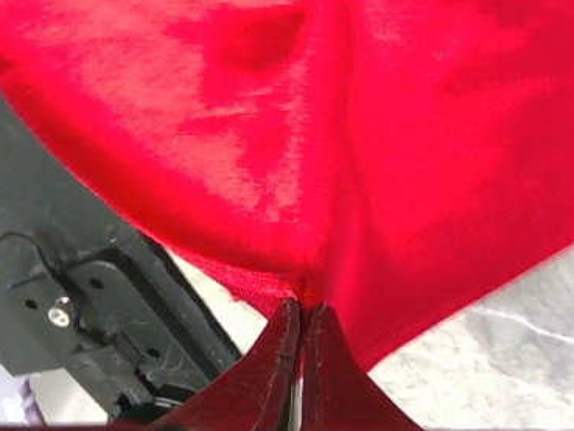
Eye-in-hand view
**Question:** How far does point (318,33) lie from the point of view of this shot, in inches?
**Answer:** 6.8 inches

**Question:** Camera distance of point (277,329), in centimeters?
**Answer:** 12.4 centimeters

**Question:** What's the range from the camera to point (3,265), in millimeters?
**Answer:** 268 millimeters

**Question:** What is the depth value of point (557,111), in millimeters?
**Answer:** 169 millimeters

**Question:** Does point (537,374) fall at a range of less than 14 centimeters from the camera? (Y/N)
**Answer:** N

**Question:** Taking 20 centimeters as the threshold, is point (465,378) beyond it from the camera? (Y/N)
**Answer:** Y

